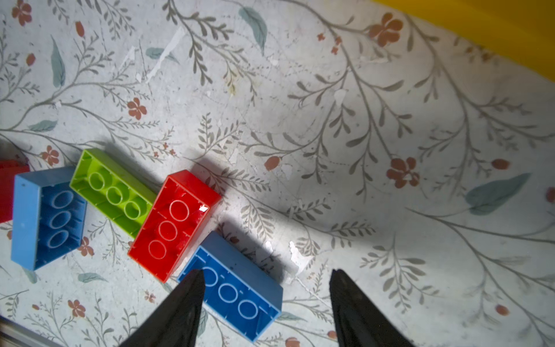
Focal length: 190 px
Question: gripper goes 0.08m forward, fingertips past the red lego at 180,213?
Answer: yep

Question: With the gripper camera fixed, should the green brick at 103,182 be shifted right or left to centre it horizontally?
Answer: right

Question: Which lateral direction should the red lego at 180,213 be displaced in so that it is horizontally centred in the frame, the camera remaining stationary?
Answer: right

